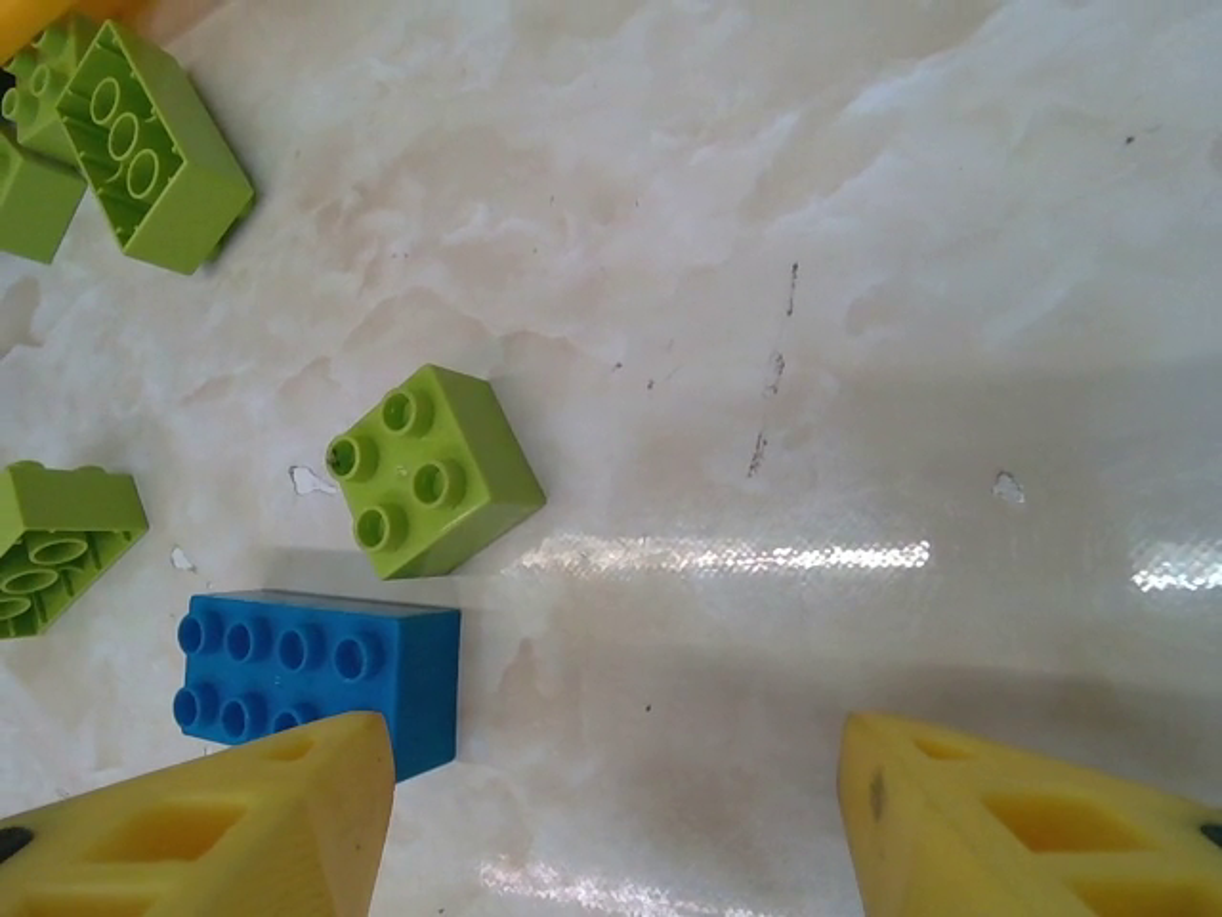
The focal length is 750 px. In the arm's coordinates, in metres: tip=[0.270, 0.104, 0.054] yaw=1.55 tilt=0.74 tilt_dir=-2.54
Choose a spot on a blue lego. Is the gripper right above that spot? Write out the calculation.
Blue lego: at (316, 669)
Where the gripper would land: (734, 695)
Offset right in the picture ≈ -0.080 m
Offset up in the picture ≈ 0.002 m
Picture right, in the arm's axes = (cos(yaw), sin(yaw)) = (cos(1.55), sin(1.55)) = (0.021, 1.000)
Picture up, in the arm's axes = (-sin(yaw), cos(yaw)) = (-1.000, 0.021)
Move = offset right × picture right + offset up × picture up = -0.080 × (0.021, 1.000) + 0.002 × (-1.000, 0.021) = (-0.004, -0.080) m
Target = tip + move = (0.270, 0.104) + (-0.004, -0.080) = (0.266, 0.024) m
Length of the move = √((-0.004)² + (-0.080)²) = 0.080 m
Lined up (within 0.02 m)? 0.080 ≥ 0.02, so no
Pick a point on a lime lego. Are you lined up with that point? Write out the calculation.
Lime lego: at (430, 469)
Where the gripper would land: (734, 695)
Offset right in the picture ≈ -0.050 m
Offset up in the picture ≈ 0.041 m
Picture right, in the arm's axes = (cos(yaw), sin(yaw)) = (cos(1.55), sin(1.55)) = (0.021, 1.000)
Picture up, in the arm's axes = (-sin(yaw), cos(yaw)) = (-1.000, 0.021)
Move = offset right × picture right + offset up × picture up = -0.050 × (0.021, 1.000) + 0.041 × (-1.000, 0.021) = (-0.042, -0.049) m
Target = tip + move = (0.270, 0.104) + (-0.042, -0.049) = (0.228, 0.055) m
Length of the move = √((-0.042)² + (-0.049)²) = 0.065 m
Lined up (within 0.02 m)? 0.065 ≥ 0.02, so no
